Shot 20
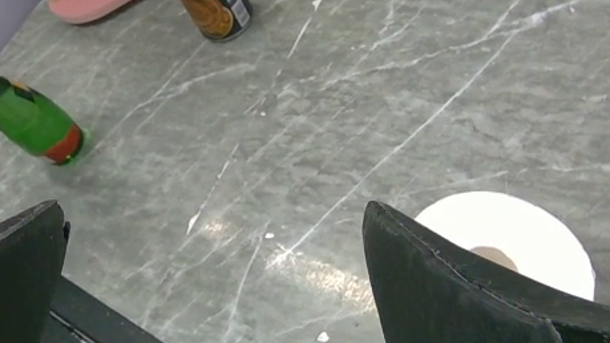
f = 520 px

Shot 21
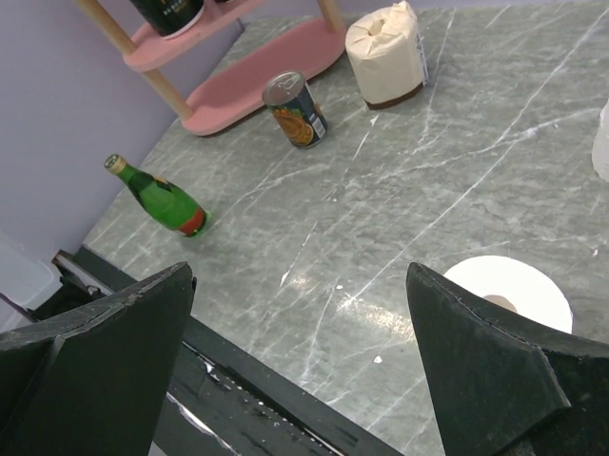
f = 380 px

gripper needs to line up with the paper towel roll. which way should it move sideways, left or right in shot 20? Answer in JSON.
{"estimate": "right"}
